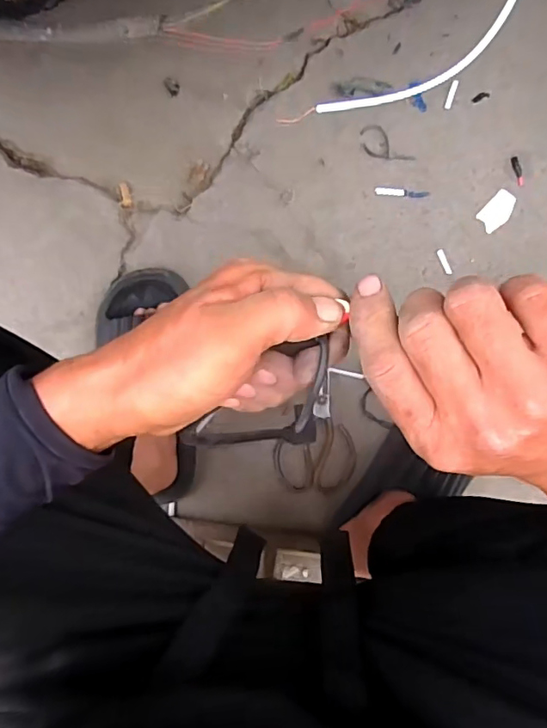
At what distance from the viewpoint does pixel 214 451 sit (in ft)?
2.313

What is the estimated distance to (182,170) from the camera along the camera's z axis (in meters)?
0.703

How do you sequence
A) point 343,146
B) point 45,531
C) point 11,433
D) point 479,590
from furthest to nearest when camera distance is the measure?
point 343,146
point 479,590
point 45,531
point 11,433

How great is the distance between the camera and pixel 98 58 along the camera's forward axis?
0.691m

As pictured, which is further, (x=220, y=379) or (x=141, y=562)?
(x=141, y=562)

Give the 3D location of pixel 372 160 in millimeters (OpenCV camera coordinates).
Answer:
(133, -269, 690)

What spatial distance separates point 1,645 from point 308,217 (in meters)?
0.558

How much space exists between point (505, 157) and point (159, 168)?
464mm

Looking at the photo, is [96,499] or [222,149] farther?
[222,149]

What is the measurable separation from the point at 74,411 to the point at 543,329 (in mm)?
195

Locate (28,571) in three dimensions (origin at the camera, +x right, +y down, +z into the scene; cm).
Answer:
(-15.9, 13.5, 35.2)

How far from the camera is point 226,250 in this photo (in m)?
0.697

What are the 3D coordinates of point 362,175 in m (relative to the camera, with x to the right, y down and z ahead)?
(0.119, -0.249, 0.692)

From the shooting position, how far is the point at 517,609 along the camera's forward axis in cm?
39.5

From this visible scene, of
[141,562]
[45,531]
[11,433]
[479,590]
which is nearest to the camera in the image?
[11,433]

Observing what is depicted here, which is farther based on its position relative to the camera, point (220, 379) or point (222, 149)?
point (222, 149)

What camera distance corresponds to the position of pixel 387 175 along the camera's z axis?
0.692m

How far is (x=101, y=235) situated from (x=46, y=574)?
45.7 cm

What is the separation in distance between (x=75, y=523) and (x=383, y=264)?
0.506m

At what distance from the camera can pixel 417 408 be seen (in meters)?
0.213

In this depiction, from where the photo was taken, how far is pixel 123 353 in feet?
0.747

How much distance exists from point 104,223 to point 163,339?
529 millimetres

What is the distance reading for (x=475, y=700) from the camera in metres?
0.365
